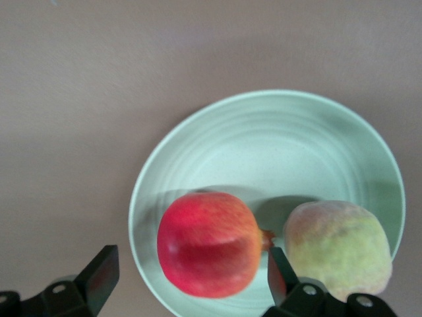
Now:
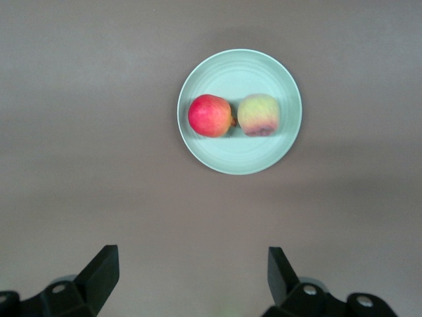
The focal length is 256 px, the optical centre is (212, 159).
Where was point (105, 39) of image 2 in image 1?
out of view
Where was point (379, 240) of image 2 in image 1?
out of view
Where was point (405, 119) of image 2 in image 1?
out of view
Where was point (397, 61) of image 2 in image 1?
out of view
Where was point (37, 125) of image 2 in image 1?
out of view
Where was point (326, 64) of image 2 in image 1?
out of view
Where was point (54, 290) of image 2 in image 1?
on the gripper
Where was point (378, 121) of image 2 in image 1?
out of view
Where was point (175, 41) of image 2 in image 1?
[113, 75]
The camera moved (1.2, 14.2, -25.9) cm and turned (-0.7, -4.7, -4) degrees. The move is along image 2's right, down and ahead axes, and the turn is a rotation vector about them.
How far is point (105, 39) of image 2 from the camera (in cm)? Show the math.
In image 1: out of view, so can't triangulate
Depth ~ 47.5 cm
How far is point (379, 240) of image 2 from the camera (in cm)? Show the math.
In image 1: out of view, so can't triangulate
Depth ~ 51.7 cm
